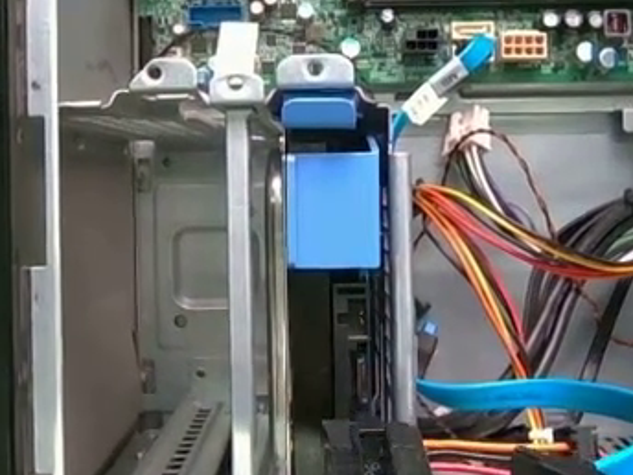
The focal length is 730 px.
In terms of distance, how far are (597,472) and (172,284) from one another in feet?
0.738

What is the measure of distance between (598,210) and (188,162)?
0.169 m

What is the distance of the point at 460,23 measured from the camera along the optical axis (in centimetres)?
29.4

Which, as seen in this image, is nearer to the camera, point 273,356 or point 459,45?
point 273,356

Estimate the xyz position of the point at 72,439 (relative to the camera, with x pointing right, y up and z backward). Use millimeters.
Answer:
(-72, -59, -220)

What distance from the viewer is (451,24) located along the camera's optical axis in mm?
291

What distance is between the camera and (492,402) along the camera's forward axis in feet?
0.697

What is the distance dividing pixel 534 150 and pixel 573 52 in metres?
0.044

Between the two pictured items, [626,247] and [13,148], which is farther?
[626,247]

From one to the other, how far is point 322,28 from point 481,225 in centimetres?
10.8

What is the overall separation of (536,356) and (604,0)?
0.484 ft

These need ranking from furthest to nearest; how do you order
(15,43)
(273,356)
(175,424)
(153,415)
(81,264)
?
(153,415)
(175,424)
(81,264)
(273,356)
(15,43)

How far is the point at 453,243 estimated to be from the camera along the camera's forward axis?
0.256 metres

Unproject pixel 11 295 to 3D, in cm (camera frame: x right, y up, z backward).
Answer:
(-6.3, -1.2, -15.2)

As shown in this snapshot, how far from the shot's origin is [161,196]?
0.319 m

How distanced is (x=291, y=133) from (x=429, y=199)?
113mm

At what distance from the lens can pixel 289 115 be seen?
0.158 m

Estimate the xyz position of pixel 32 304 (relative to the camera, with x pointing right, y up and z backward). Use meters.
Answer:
(-0.061, -0.014, -0.157)

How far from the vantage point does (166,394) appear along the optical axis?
32.4 cm

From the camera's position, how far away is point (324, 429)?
161 mm

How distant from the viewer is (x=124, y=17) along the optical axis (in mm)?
288

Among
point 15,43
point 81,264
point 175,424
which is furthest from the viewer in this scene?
point 175,424
